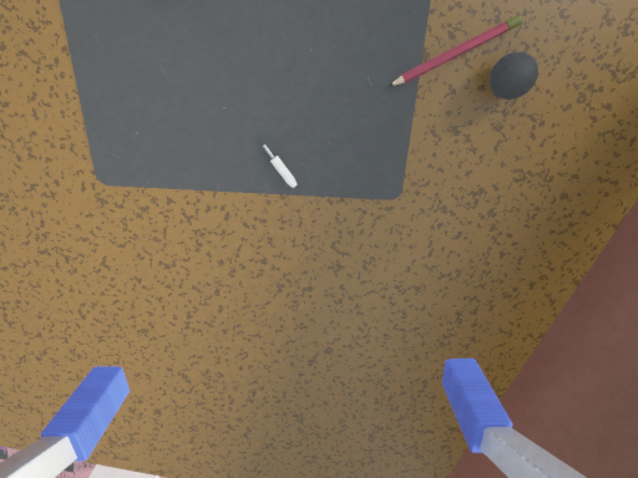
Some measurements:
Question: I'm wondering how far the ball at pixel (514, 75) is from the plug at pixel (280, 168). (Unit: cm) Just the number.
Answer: 24.6

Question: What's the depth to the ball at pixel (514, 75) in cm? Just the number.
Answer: 32.7

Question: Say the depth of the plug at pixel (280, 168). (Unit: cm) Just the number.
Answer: 39.3

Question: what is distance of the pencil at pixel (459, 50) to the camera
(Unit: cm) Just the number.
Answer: 34.6

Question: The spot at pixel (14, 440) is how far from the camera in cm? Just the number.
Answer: 59.0

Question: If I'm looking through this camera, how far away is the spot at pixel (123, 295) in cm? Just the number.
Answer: 47.5

